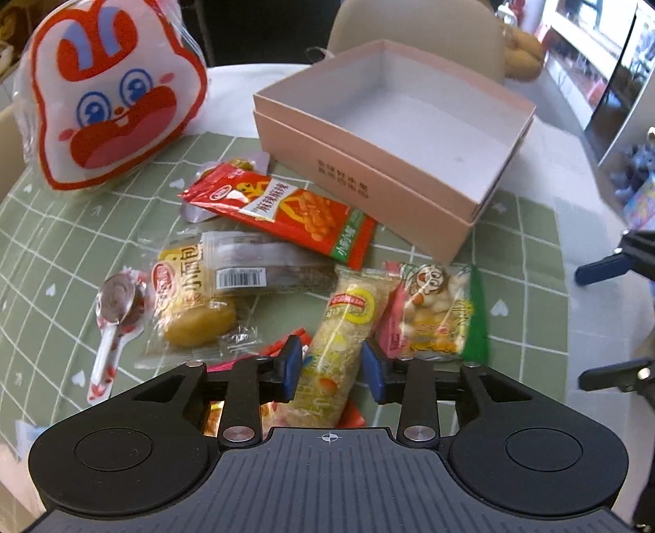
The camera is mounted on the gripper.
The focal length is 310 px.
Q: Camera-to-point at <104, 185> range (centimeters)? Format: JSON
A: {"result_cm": 26.8}
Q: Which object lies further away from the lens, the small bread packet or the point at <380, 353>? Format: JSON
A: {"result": "small bread packet"}
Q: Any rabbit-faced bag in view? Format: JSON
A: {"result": true}
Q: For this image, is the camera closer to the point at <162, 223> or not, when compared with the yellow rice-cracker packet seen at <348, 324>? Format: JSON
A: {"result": false}
